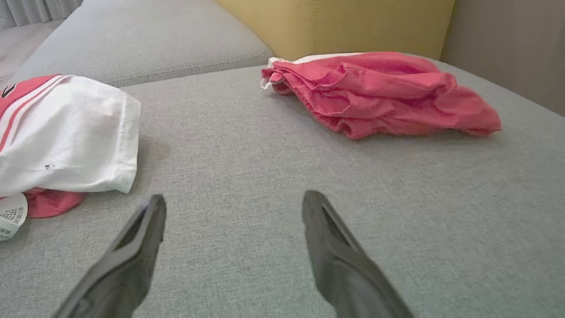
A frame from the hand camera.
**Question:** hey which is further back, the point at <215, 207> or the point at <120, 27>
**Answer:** The point at <120, 27>

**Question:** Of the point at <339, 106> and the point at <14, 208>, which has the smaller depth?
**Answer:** The point at <14, 208>

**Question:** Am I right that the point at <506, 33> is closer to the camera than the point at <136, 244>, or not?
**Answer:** No

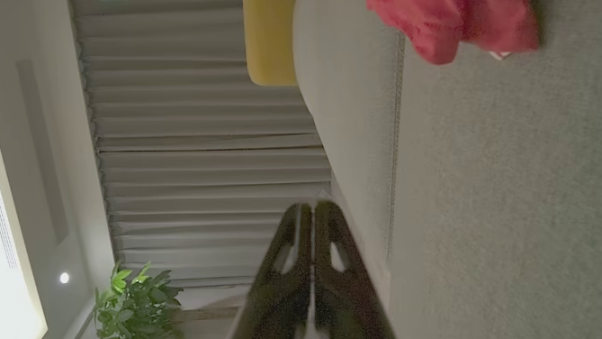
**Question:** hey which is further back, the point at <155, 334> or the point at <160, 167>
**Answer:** The point at <160, 167>

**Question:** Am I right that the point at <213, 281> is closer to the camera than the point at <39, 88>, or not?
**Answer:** No

